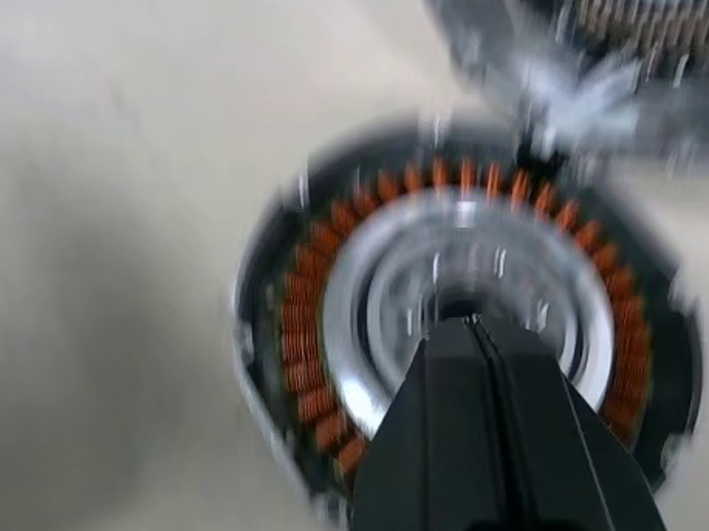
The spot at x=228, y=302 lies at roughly 14.7 cm from the camera.
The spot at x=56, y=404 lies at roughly 13.5 cm from the camera.
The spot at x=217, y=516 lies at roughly 12.8 cm from the camera.
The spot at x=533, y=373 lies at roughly 6.8 cm from the camera.
